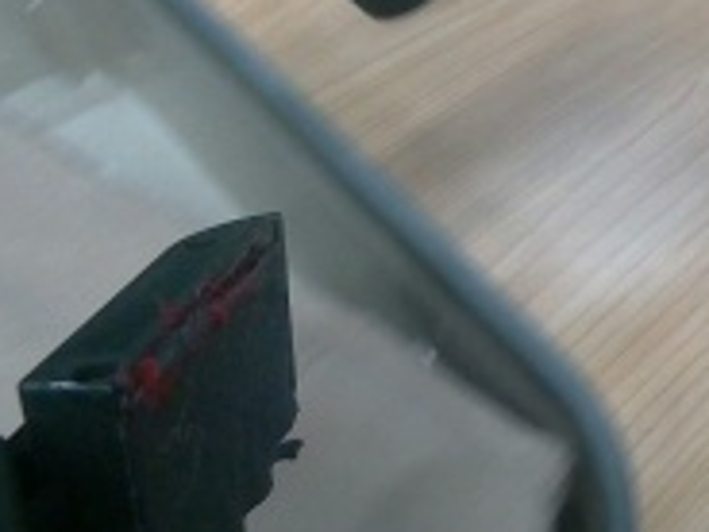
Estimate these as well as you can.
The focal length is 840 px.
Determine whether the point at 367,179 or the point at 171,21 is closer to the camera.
The point at 367,179
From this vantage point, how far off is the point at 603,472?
5.1 inches
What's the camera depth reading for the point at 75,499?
2.8 inches
